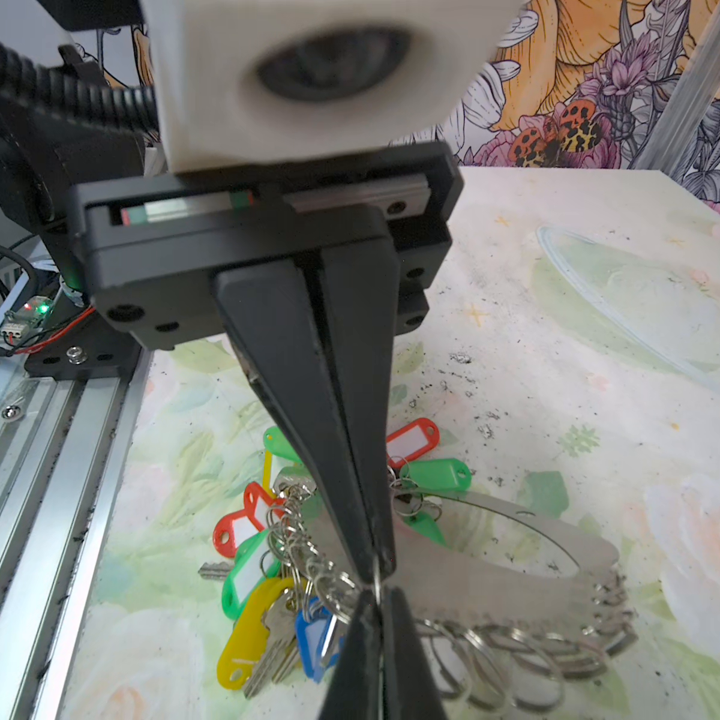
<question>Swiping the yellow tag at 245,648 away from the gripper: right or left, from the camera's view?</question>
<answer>left</answer>
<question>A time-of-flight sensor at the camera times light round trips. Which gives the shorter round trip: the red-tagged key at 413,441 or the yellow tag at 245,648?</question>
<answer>the yellow tag</answer>
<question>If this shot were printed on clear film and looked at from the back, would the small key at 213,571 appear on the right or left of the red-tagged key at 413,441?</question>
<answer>right</answer>
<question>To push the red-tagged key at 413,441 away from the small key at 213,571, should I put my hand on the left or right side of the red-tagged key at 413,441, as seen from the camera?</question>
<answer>left</answer>
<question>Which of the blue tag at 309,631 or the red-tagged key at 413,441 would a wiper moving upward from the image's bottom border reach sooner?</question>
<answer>the blue tag</answer>
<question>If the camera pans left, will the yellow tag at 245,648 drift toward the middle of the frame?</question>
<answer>yes</answer>
